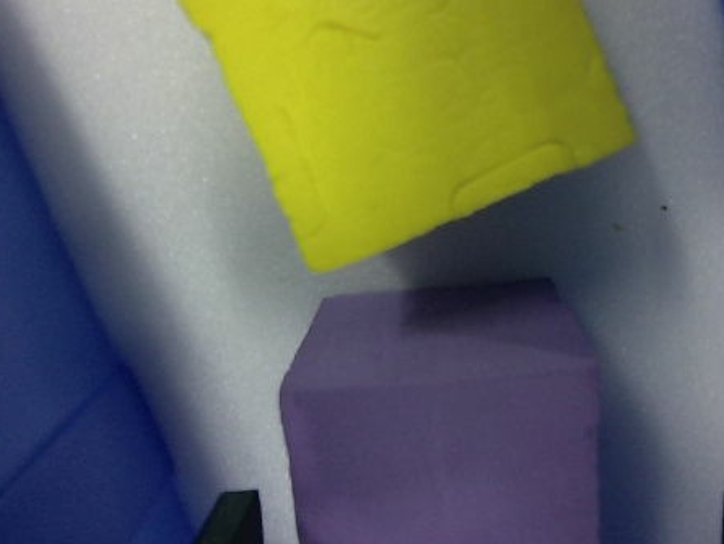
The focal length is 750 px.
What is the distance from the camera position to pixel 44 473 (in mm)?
168

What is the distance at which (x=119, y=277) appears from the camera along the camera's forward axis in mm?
201

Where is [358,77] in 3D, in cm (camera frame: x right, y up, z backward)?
(-0.1, 3.2, -12.3)

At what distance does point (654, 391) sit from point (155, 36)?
15.7 cm

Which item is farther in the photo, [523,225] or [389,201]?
[523,225]

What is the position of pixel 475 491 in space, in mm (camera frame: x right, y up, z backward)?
(21, -41, -142)

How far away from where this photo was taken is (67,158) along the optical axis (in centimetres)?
19.3

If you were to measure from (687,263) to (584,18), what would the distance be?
0.09 meters

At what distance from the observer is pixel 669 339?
194 millimetres

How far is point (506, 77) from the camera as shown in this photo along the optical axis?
12.1cm

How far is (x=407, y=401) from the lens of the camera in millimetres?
139

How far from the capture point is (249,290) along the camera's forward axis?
0.655 ft

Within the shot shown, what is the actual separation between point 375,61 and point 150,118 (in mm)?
86

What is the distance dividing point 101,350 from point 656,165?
14.9cm

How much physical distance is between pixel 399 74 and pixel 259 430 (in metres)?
0.12

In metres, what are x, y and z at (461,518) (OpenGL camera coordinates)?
(0.019, -0.046, -0.144)

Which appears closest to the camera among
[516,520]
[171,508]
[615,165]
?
[516,520]

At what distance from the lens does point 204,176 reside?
192 mm

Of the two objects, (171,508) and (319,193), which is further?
(171,508)

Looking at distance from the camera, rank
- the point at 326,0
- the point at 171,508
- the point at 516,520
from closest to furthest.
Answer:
the point at 326,0 → the point at 516,520 → the point at 171,508

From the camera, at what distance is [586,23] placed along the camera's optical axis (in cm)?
11.8

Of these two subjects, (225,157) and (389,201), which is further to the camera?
(225,157)

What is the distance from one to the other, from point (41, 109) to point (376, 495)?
0.12 meters
